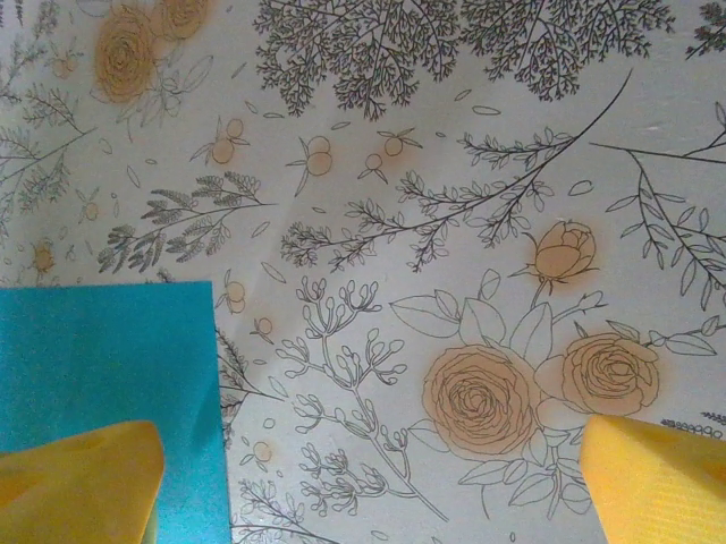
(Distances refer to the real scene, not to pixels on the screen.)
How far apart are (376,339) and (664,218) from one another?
0.099 meters

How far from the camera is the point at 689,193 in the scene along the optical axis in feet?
0.404

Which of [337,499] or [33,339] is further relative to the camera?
[33,339]

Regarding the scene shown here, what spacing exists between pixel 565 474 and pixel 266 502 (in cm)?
12.3

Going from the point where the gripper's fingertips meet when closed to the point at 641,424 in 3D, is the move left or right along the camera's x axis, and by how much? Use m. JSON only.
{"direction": "right", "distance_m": 0.052}

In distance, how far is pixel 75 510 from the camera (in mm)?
68

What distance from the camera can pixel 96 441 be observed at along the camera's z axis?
0.081 m

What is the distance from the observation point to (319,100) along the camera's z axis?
0.551 ft

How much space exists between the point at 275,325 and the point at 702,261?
0.147 m

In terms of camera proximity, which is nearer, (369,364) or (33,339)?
(369,364)

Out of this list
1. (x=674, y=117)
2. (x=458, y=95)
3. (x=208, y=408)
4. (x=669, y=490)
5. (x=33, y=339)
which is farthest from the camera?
(x=33, y=339)

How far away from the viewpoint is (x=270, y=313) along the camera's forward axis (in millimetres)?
183

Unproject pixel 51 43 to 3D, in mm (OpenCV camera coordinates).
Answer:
(-164, -119, 229)

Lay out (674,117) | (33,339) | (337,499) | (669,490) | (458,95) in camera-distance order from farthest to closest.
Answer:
(33,339) > (337,499) > (458,95) > (674,117) > (669,490)

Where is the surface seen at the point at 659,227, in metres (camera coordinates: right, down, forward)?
(0.085, -0.013, 0.126)

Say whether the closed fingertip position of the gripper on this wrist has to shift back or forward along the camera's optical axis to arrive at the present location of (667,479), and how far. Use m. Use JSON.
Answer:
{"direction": "back", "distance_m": 0.025}

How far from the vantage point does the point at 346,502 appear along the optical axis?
174mm

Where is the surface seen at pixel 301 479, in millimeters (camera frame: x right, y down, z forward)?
(-27, 86, 182)

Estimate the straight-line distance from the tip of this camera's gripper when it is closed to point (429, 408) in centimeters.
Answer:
6.9

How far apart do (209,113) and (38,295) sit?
154 millimetres

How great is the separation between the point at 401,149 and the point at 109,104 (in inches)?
6.08

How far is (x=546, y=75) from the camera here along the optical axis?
5.35 inches

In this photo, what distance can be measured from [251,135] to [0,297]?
202 millimetres

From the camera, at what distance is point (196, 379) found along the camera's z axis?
0.202m

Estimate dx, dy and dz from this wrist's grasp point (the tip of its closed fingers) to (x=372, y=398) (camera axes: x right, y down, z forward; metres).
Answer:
(0.001, 0.012, 0.073)

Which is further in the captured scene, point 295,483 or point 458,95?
point 295,483

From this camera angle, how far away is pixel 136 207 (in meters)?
0.211
